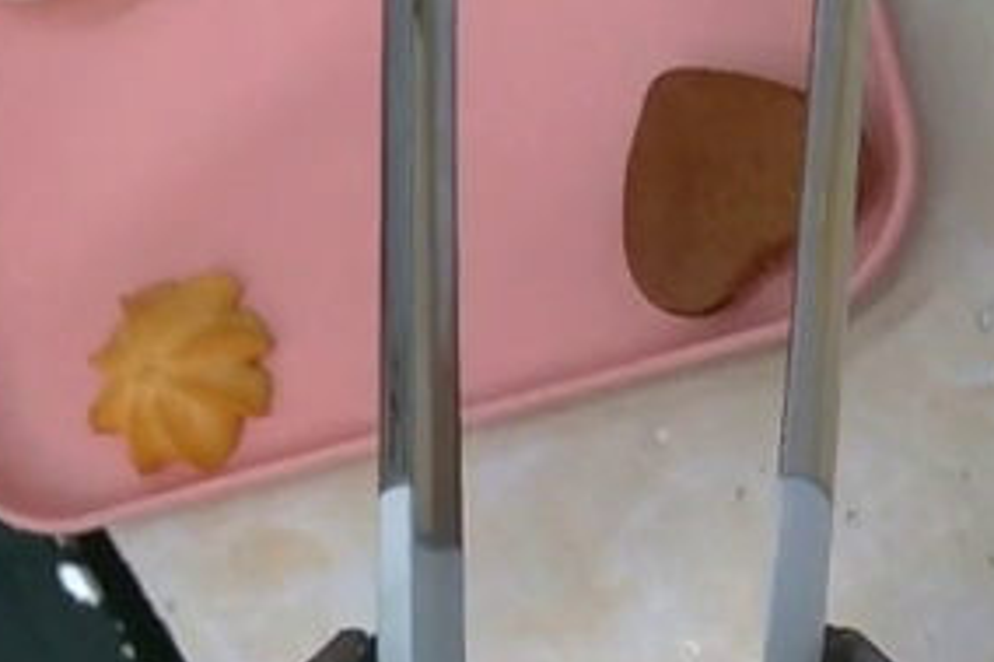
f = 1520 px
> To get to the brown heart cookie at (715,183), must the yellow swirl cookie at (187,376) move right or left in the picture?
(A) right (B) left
(A) right
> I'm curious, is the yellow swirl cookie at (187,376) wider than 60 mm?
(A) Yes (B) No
(B) No
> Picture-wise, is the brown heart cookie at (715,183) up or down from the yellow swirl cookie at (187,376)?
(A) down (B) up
(B) up
